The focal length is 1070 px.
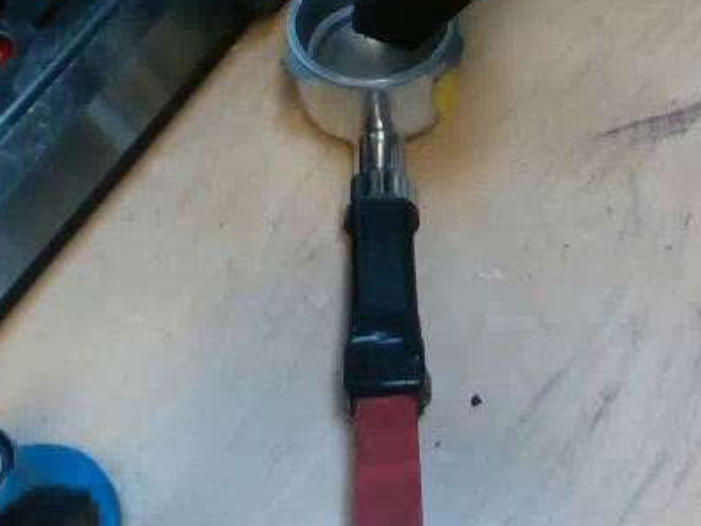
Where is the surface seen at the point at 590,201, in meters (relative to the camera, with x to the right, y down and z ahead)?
(0.086, -0.022, 0.384)

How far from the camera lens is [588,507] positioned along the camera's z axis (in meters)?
0.332

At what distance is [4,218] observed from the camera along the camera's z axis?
1.086ft

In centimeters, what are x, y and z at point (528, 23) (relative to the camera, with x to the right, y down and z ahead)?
(7.0, -9.3, 42.1)

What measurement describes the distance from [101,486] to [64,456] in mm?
14

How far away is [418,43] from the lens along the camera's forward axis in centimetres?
33.6

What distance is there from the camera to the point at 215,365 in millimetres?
356

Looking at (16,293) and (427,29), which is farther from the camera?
(16,293)

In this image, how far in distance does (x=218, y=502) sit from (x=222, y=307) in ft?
0.221

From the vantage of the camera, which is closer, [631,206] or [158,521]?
[158,521]

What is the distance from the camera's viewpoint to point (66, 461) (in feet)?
1.071

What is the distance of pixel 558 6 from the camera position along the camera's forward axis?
426 mm

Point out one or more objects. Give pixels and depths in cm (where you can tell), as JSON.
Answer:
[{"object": "wooden table", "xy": [687, 303], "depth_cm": 36.4}, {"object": "portafilter", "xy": [385, 286], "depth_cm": 34.1}, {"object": "blue tamper", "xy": [22, 491]}]

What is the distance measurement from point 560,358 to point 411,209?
0.071m

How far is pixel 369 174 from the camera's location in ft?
1.198

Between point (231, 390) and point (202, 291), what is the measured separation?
3.8cm

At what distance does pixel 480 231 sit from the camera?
1.243 feet

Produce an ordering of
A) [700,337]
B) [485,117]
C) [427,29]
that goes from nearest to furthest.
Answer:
[427,29]
[700,337]
[485,117]
